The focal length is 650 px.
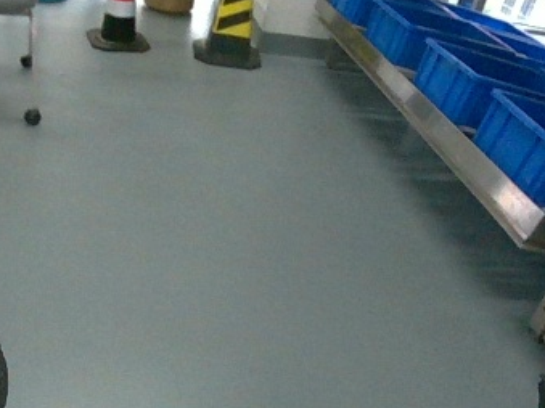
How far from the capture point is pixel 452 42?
8.127ft

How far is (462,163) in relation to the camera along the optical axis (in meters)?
1.976

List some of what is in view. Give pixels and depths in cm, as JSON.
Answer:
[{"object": "shelf", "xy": [455, 138], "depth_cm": 202.2}]

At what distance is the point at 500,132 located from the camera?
6.179ft

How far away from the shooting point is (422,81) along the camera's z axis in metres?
2.302

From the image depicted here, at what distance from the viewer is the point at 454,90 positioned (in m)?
2.115

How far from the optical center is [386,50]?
257.1 cm

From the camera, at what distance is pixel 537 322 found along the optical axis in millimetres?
1836

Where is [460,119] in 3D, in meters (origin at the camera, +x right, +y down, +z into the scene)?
(0.579, -0.263, 2.079)

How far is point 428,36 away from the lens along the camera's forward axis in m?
2.425
